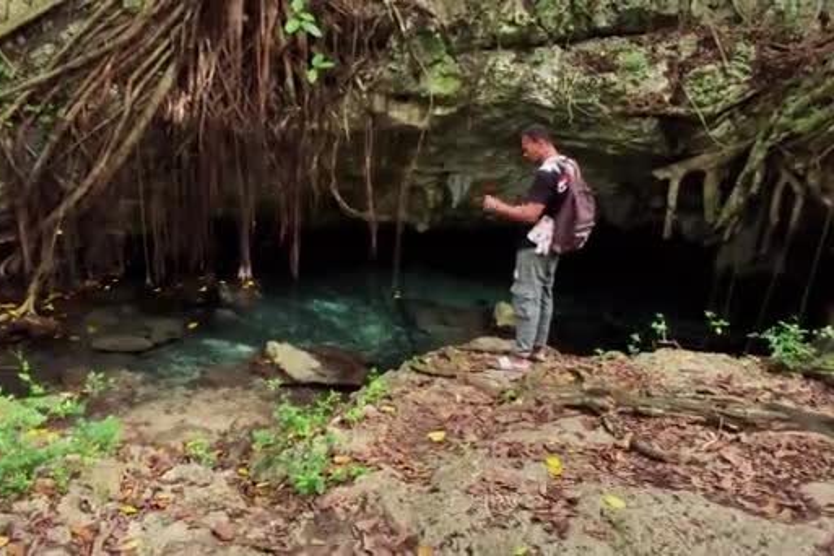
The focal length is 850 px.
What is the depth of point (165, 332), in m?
7.004
